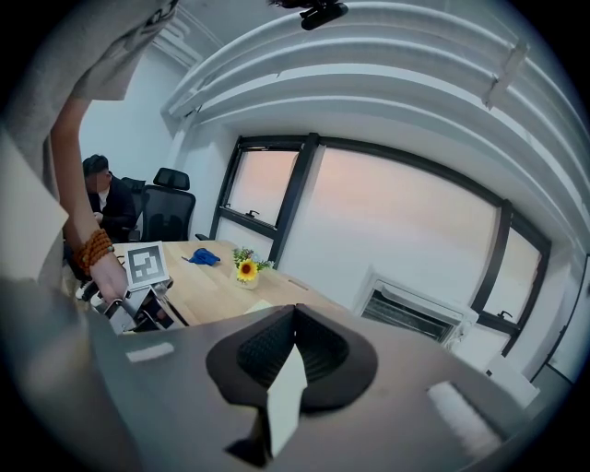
Range to the spot at (325, 203)?
=> 103.8 centimetres.
Does the spot at (279, 146) sit beyond the 73 centimetres mark from the camera?
=> Yep.
Please tell me the depth of the spot at (265, 135) as seen from the camera.
=> 120.1 centimetres.
